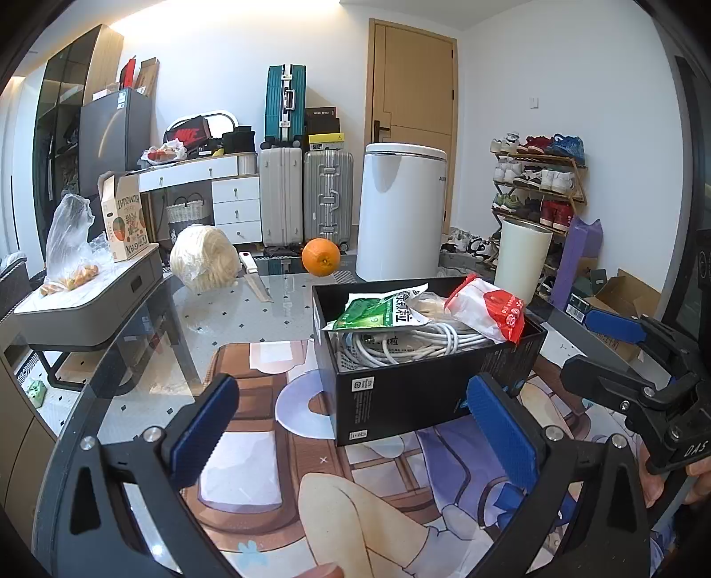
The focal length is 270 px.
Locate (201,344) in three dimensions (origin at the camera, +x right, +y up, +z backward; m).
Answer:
(-0.172, -0.056, -0.271)

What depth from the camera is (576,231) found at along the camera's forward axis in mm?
1044

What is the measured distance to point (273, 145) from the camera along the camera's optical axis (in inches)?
63.40

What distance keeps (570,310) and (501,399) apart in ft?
4.92

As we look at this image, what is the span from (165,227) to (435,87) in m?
2.73

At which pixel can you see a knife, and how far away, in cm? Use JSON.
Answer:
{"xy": [256, 282], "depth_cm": 42.5}

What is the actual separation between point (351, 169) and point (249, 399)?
1826mm

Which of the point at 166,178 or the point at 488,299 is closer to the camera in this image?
the point at 488,299

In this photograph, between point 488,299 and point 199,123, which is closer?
point 488,299

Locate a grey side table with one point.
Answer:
(89, 303)

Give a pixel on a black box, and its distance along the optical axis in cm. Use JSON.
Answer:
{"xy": [418, 391], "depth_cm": 16.6}

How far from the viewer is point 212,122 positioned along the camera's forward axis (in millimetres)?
1665

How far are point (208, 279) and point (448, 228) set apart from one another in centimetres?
266.8

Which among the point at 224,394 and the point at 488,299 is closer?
the point at 224,394

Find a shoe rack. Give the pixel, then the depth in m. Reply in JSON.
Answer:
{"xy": [542, 187], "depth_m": 1.207}

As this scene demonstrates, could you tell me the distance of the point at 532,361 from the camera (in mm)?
194

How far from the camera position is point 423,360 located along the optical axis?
15.5 cm

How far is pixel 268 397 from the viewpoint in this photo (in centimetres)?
21.3

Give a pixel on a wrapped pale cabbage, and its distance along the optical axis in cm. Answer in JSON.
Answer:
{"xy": [205, 258], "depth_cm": 35.5}

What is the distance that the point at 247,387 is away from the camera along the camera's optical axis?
220 millimetres

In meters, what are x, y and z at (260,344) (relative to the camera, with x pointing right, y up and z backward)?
(-0.101, -0.053, -0.279)

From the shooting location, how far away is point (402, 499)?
0.14 metres

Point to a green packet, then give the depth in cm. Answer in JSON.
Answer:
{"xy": [378, 309], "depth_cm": 18.7}
